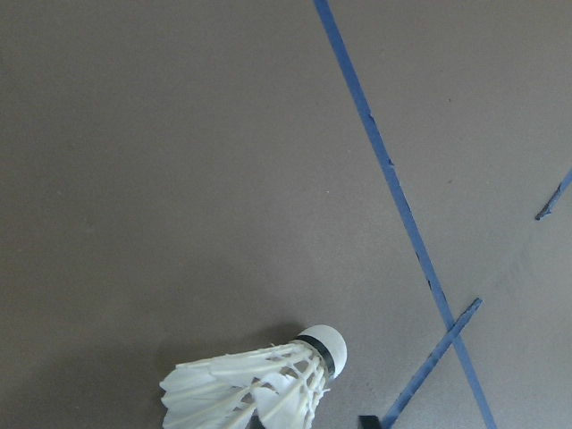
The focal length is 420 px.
* **the surface at (511,357) camera range:** 36.4 centimetres.
* **the surface at (113,133) distance from viewpoint:** 17.2 centimetres.
* **depth reading for the surface at (381,225):** 26.6 centimetres.
